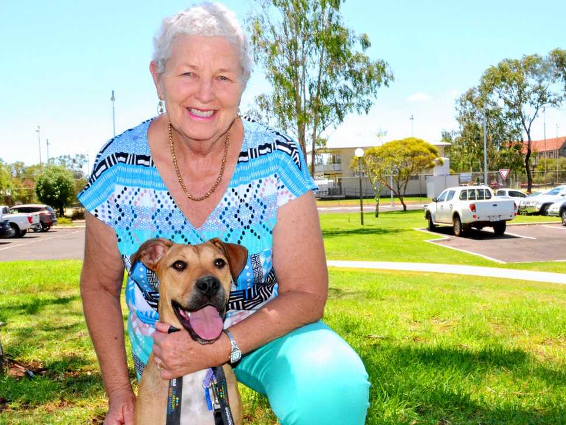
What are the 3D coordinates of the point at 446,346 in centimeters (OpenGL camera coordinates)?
(140, -115, -500)

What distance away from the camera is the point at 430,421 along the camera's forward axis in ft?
11.2

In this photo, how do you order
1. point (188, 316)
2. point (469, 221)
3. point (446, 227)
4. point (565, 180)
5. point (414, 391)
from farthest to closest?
1. point (565, 180)
2. point (446, 227)
3. point (469, 221)
4. point (414, 391)
5. point (188, 316)

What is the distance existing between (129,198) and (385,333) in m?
3.74

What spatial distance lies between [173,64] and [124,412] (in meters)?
1.44

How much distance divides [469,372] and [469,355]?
0.44 metres

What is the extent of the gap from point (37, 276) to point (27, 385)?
6.88 meters

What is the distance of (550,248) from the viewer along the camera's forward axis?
18.4m

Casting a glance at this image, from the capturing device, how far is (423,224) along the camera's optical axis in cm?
2995

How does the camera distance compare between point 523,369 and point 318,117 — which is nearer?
point 523,369

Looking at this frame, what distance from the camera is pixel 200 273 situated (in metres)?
2.31

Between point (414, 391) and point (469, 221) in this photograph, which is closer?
point (414, 391)

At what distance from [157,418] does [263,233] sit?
2.78 ft

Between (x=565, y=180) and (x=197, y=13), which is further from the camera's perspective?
(x=565, y=180)

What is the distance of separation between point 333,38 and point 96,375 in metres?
26.3

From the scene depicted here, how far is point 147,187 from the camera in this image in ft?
8.22

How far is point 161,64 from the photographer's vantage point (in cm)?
245

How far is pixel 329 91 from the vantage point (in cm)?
2991

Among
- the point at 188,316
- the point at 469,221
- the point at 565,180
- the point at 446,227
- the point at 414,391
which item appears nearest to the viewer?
the point at 188,316

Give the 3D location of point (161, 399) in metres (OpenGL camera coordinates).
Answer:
(-0.48, -0.74, -2.30)

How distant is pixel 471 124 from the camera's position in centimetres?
6361

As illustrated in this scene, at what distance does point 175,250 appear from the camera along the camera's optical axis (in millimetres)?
2411

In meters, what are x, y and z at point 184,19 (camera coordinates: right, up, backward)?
(-0.39, 0.77, -2.32)
